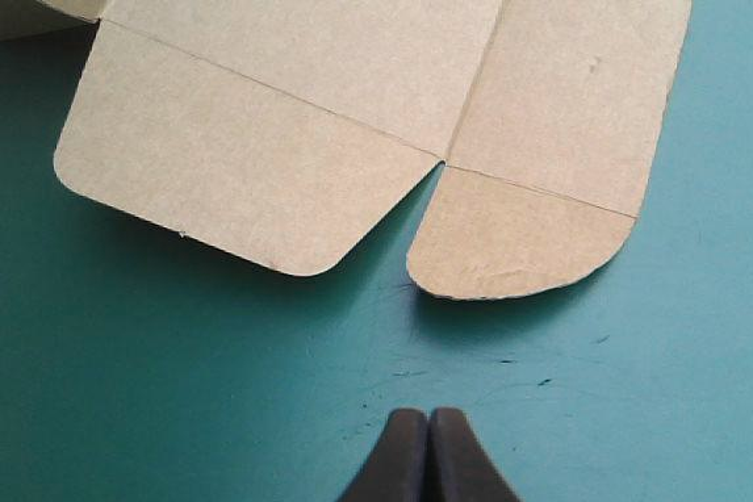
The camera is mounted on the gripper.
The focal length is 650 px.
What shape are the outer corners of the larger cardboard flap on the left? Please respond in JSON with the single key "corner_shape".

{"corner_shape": "rounded"}

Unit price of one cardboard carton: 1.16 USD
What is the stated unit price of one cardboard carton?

The stated unit price of one cardboard carton is 1.16 USD.

Identify whether the box @ (396, 105) is left or right of the gripper in the image.

Left

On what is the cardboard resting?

A green-blue surface

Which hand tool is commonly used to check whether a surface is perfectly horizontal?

A spirit level

Estimate depth: the box @ (396, 105). Roughly is fine.

About 332 mm

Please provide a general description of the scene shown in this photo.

A flattened piece of brown cardboard with fold lines and rounded flaps lies on a green-blue surface, extending beyond the top of the view. The surface bears several small dark marks. Two dark gripper fingertips are visible close together at the bottom edge.

